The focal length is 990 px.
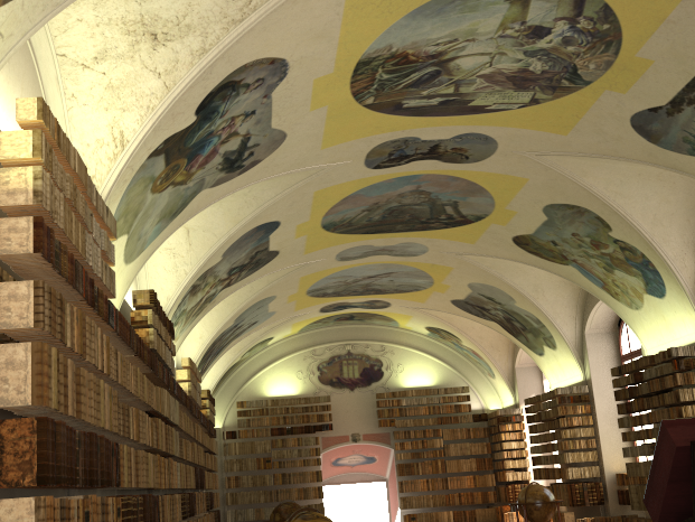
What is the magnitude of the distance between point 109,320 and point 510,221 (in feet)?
43.9

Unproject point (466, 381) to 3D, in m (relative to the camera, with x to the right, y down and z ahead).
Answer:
(4.37, 4.45, 37.20)

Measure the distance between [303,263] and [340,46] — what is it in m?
12.8

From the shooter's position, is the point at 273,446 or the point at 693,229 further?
the point at 273,446

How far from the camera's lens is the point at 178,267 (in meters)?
19.0

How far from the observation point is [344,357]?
3708 centimetres

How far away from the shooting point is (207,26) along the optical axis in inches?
427

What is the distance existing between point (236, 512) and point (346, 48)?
81.7 ft

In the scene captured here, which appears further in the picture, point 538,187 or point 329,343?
point 329,343

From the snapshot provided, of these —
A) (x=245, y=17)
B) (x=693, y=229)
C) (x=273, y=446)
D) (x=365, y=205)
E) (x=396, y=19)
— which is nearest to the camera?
(x=245, y=17)

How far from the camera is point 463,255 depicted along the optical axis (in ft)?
85.4

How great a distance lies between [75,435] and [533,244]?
54.6ft

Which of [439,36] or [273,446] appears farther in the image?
[273,446]

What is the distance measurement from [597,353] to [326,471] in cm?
1387

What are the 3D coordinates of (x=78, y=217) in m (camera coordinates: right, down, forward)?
(-2.52, -0.40, 9.18)

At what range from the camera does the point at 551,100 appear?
15867mm

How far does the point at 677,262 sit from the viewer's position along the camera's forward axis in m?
20.1

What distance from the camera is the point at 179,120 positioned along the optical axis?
12010 millimetres

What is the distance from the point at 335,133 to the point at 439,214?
6.85 m

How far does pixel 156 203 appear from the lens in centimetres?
1370

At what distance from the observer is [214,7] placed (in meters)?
10.7

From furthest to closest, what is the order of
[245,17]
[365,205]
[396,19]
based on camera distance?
[365,205], [396,19], [245,17]

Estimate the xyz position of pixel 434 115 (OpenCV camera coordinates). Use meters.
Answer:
(1.44, -2.41, 16.51)
